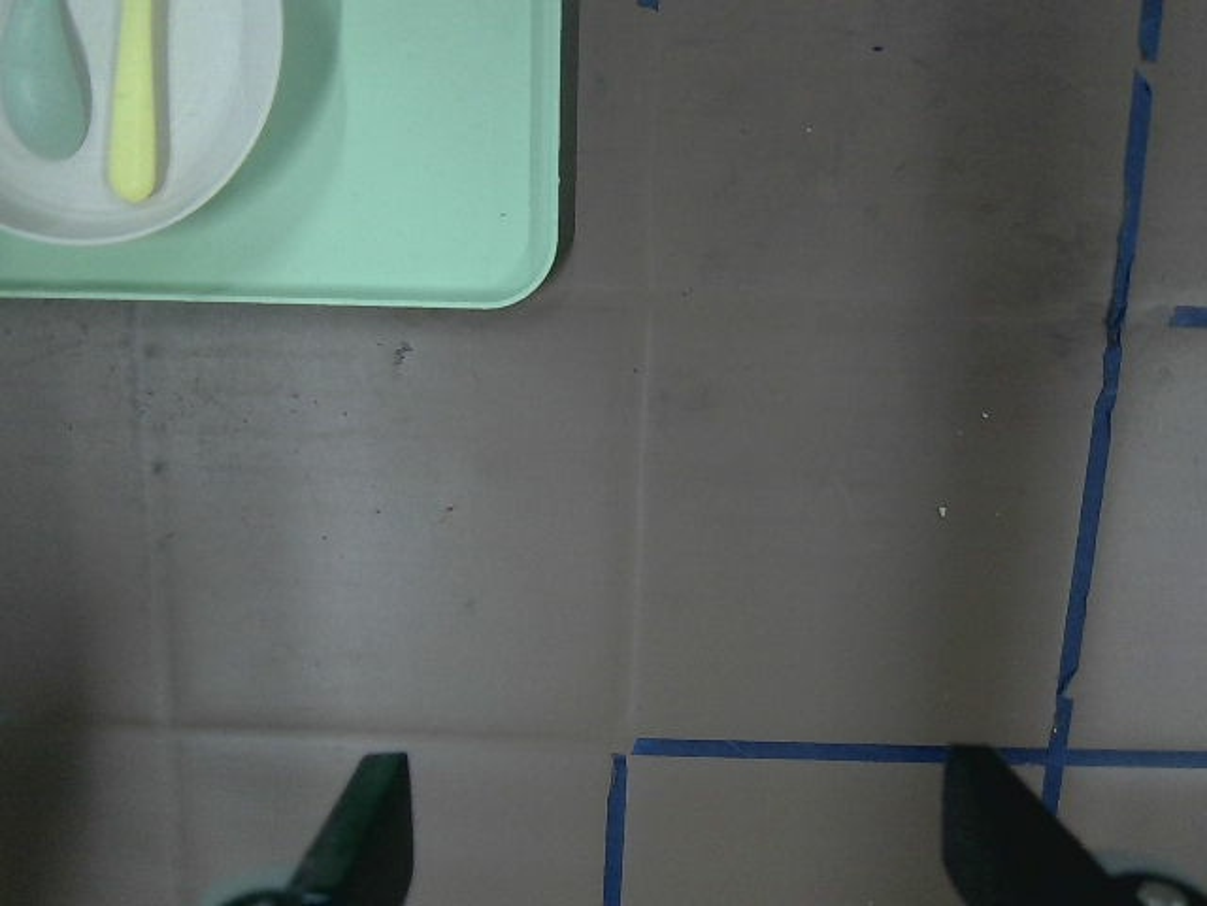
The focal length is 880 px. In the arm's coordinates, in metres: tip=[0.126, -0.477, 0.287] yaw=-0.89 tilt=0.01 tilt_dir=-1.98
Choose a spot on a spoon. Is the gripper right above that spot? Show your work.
Spoon: pixel (44, 80)
Where the gripper would land: (632, 505)
Gap right in the image ≈ -0.270 m
Gap up in the image ≈ 0.210 m
Image right, in the arm's axes = (cos(yaw), sin(yaw)) = (cos(-0.89), sin(-0.89)) = (0.629, -0.777)
Image up, in the arm's axes = (-sin(yaw), cos(yaw)) = (0.777, 0.629)
Move = gap right × image right + gap up × image up = -0.270 × (0.629, -0.777) + 0.210 × (0.777, 0.629) = (-0.007, 0.342) m
Goal = tip + move = (0.126, -0.477) + (-0.007, 0.342) = (0.119, -0.135) m
Length of the move = √((-0.007)² + 0.342²) = 0.342 m
Lined up (within 0.02 m)? 0.342 ≥ 0.02, so no
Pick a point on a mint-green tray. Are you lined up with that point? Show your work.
Mint-green tray: pixel (396, 184)
Where the gripper would land: (632, 505)
Gap right in the image ≈ -0.109 m
Gap up in the image ≈ 0.159 m
Image right, in the arm's axes = (cos(yaw), sin(yaw)) = (cos(-0.89), sin(-0.89)) = (0.629, -0.777)
Image up, in the arm's axes = (-sin(yaw), cos(yaw)) = (0.777, 0.629)
Move = gap right × image right + gap up × image up = -0.109 × (0.629, -0.777) + 0.159 × (0.777, 0.629) = (0.055, 0.185) m
Goal = tip + move = (0.126, -0.477) + (0.055, 0.185) = (0.181, -0.292) m
Length of the move = √(0.055² + 0.185²) = 0.193 m
Lined up (within 0.02 m)? 0.193 ≥ 0.02, so no
